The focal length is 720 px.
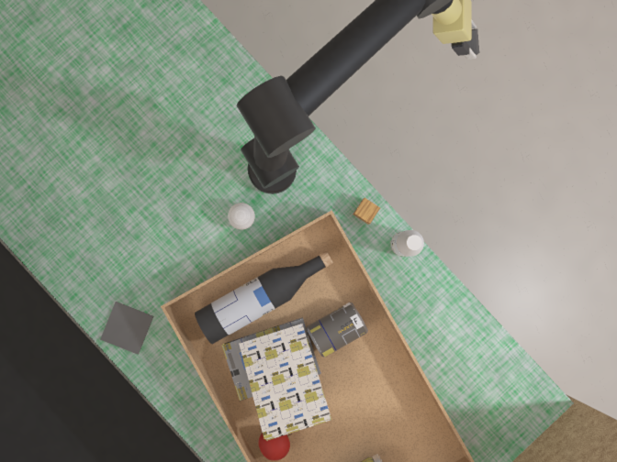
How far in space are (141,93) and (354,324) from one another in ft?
2.201

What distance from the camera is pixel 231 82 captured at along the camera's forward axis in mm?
1558

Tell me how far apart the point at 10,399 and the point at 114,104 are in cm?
69.5

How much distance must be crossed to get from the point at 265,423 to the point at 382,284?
0.383 metres

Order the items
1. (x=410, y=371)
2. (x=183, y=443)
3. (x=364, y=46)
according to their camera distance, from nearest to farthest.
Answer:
(x=364, y=46) < (x=410, y=371) < (x=183, y=443)

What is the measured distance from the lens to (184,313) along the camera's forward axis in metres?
1.536

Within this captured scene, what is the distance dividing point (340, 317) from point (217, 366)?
287mm

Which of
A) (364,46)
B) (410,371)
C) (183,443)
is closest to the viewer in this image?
(364,46)

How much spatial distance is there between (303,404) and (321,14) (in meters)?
1.480

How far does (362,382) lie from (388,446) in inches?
5.79

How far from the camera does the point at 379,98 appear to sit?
7.984 feet

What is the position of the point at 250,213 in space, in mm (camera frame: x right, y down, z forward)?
(-121, -37, 1501)

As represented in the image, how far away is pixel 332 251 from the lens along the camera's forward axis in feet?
5.080

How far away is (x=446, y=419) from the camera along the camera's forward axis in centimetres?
147.8

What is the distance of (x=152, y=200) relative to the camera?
154.5 cm

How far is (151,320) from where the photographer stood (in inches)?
60.34

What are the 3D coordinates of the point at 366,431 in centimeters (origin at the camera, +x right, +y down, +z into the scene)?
(12.4, 42.7, 153.7)

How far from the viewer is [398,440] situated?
1.538 m

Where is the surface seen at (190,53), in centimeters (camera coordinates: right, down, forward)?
(-25.5, -38.4, 155.8)

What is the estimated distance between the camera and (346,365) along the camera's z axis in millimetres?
1541

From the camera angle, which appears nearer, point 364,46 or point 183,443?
point 364,46
